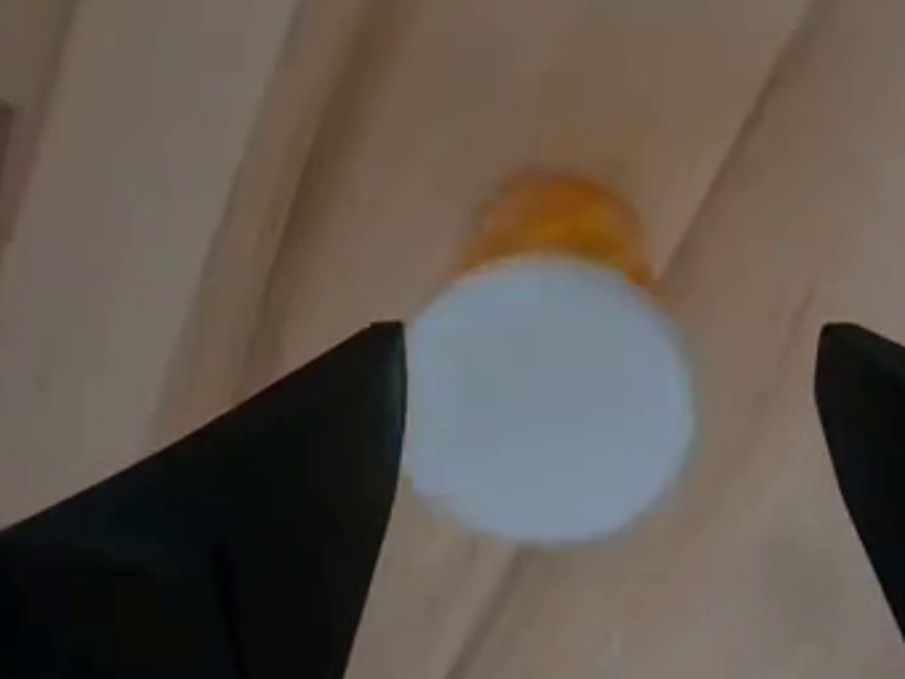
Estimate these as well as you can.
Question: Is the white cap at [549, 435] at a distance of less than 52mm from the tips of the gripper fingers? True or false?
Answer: true

